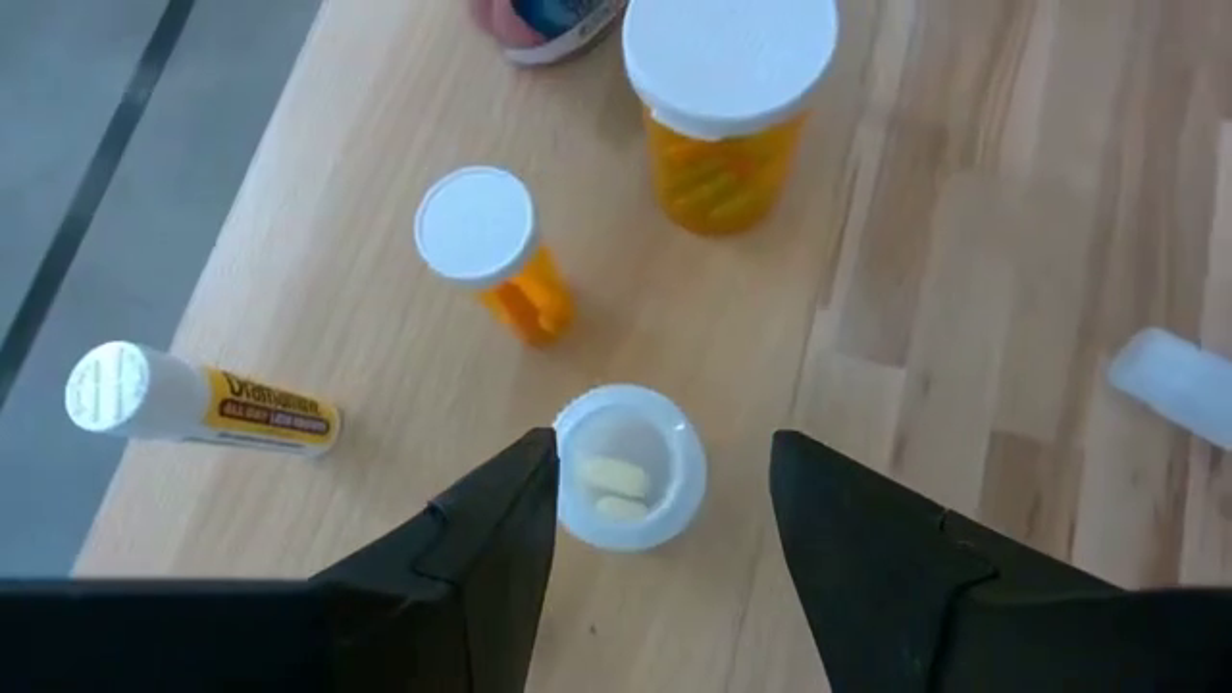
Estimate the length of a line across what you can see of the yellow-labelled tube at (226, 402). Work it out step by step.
Actual size ~ 6.9 cm
Edges: (67, 380), (340, 419)
Apparent size = sqrt((340 - 67)**2 + (419 - 380)**2) = 276 px
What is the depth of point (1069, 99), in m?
0.341
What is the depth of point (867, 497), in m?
0.078
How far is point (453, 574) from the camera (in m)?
0.059
